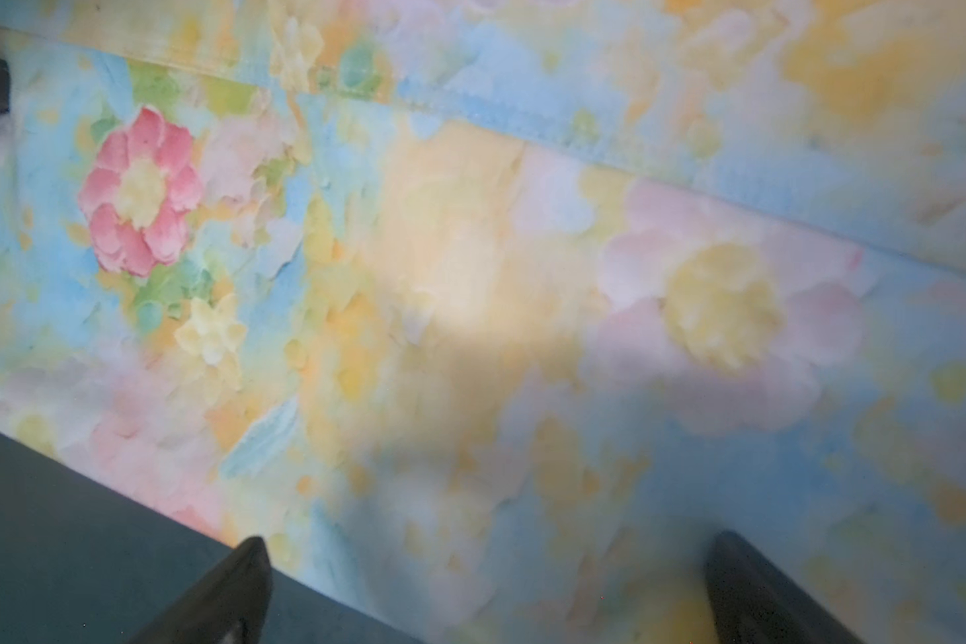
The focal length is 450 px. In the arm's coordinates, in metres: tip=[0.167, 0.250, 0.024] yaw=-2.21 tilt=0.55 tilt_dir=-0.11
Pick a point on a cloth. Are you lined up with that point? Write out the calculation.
Cloth: pixel (490, 258)
Where the gripper would land: (495, 534)
Error right in the picture ≈ -0.001 m
Error up in the picture ≈ 0.063 m
Picture right, in the arm's axes = (cos(yaw), sin(yaw)) = (cos(-2.21), sin(-2.21)) = (-0.597, -0.803)
Picture up, in the arm's axes = (-sin(yaw), cos(yaw)) = (0.803, -0.597)
Move = error right × picture right + error up × picture up = -0.001 × (-0.597, -0.803) + 0.063 × (0.803, -0.597) = (0.051, -0.037) m
New position = tip + move = (0.167, 0.250) + (0.051, -0.037) = (0.218, 0.213) m
Length of the move = √(0.051² + (-0.037)²) = 0.063 m
Lined up (within 0.02 m)? 0.063 ≥ 0.02, so no
